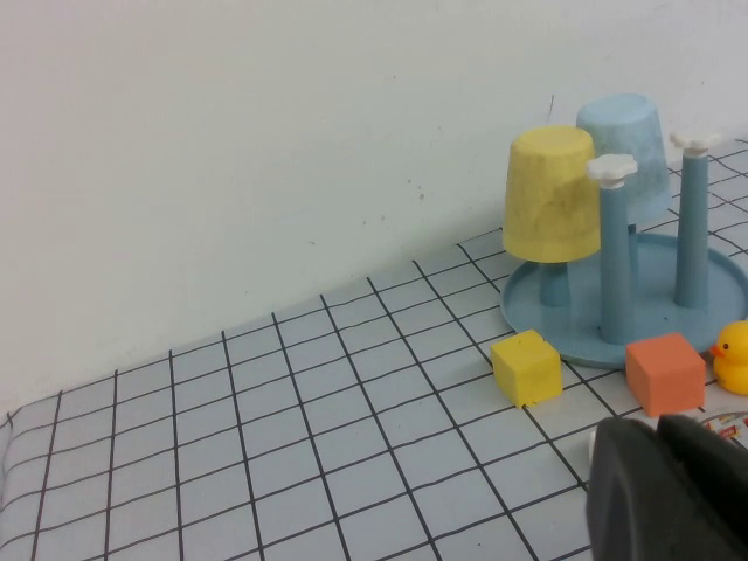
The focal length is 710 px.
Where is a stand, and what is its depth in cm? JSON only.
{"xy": [655, 293], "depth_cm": 56.4}
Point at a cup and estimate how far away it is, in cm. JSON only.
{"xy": [625, 140], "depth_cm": 51.8}
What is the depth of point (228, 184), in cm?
59.0
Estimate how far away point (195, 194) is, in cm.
58.4
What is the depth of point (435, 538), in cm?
40.7
